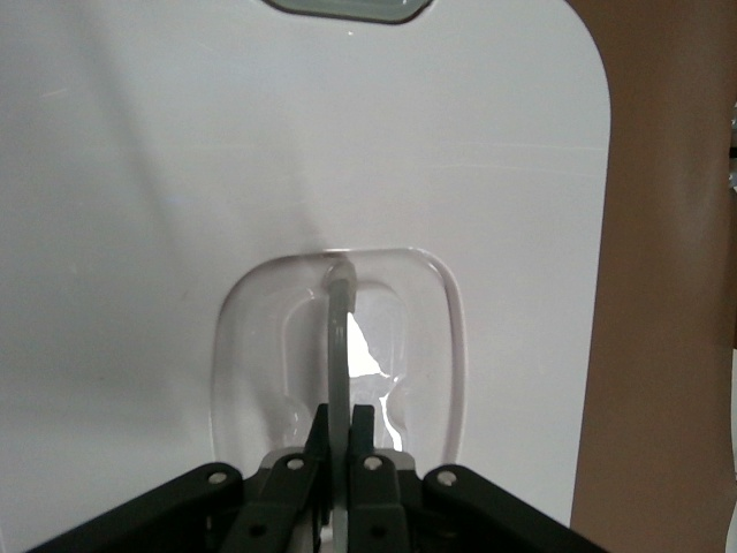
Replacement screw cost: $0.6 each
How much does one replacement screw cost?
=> $0.6
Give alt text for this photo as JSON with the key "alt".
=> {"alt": "A black gripper at the grey handle of a clear plastic lid on a white surface, with a brown area to the right"}
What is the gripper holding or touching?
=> It appears to be gripping the grey handle of a clear plastic lid.
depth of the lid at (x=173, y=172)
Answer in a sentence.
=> Measured from the camera, the lid at (x=173, y=172) is 0.137 m away.
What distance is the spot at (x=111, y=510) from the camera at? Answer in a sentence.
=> The camera sees the spot at (x=111, y=510) at a depth of 0.098 m.
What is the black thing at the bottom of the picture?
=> A robot gripper
